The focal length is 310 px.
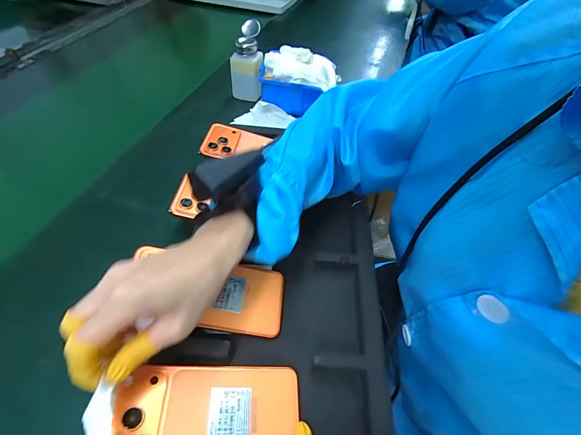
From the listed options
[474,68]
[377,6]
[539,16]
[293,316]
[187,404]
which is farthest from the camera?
[377,6]

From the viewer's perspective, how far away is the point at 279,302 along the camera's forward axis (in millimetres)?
343

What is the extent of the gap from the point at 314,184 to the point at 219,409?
233 millimetres

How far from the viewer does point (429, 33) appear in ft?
3.464

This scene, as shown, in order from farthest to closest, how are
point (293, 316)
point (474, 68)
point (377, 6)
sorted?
point (377, 6) → point (293, 316) → point (474, 68)

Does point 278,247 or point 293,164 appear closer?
point 278,247

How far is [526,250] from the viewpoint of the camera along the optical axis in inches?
7.35

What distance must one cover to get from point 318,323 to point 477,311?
0.540 ft

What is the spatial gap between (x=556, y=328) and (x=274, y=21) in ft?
3.117

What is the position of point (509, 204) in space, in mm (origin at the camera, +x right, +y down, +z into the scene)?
(143, -8, 203)

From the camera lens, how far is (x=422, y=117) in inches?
10.64

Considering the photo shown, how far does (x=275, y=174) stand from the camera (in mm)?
301

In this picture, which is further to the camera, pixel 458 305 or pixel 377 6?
pixel 377 6

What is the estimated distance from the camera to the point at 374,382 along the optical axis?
11.82 inches

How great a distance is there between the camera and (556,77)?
0.633 ft

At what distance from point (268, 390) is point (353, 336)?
0.101 m

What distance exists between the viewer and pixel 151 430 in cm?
24.7

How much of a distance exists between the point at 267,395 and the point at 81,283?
254mm

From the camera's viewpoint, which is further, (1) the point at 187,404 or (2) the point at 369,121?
(2) the point at 369,121

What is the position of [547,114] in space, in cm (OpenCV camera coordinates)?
(15.6, -6.3, 19.0)

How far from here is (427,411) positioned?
0.939 ft

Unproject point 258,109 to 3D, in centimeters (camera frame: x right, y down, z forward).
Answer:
(-6.0, -20.2, 58.4)

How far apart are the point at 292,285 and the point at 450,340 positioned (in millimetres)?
175
